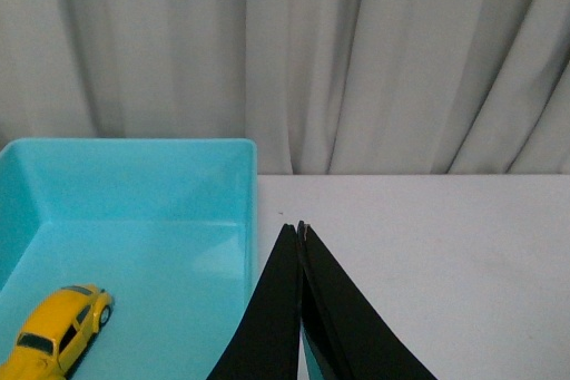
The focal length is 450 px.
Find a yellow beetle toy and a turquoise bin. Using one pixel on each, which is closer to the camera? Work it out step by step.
Yellow beetle toy: pixel (51, 339), depth ≈ 31.2 cm
Turquoise bin: pixel (251, 194), depth ≈ 37.7 cm
Compare the depths: 31.2 < 37.7
Answer: yellow beetle toy
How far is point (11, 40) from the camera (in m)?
0.446
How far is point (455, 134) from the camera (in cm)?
53.1
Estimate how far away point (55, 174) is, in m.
0.451
